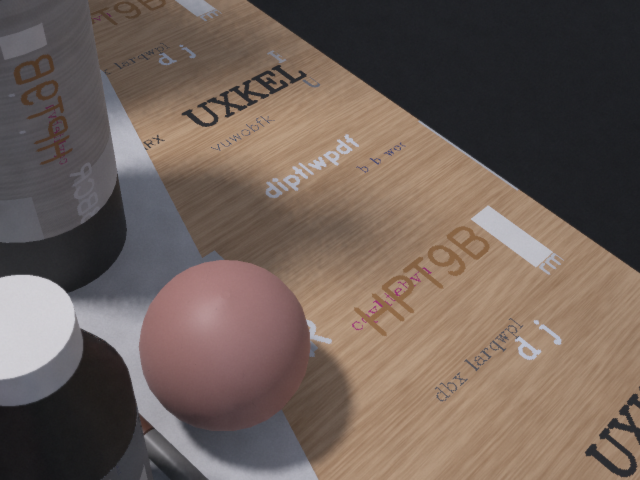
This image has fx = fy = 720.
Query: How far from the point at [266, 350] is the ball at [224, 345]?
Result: 15 millimeters
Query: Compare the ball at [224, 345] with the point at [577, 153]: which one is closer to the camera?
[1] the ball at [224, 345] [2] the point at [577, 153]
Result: 1
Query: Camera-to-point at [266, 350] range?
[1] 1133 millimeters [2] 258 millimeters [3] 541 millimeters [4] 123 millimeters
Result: 2
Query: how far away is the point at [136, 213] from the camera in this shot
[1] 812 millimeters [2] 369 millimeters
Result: 2
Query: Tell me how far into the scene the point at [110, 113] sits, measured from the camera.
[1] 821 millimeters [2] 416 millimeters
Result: 2
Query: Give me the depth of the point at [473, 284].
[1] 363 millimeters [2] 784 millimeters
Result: 1
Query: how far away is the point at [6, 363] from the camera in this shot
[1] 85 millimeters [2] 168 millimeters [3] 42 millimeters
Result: 2
